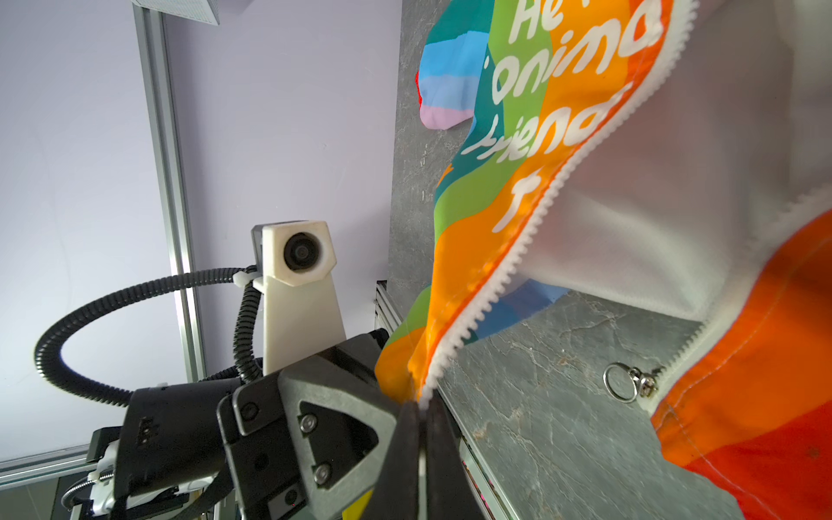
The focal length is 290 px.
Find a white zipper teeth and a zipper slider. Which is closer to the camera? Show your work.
White zipper teeth: at (455, 333), depth ~ 9.0 cm
Zipper slider: at (642, 380), depth ~ 16.3 cm
Comparison: 9.0 < 16.3
Closer: white zipper teeth
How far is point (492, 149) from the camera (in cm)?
18.4
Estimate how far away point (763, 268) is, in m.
0.120
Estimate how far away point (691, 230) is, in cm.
14.1
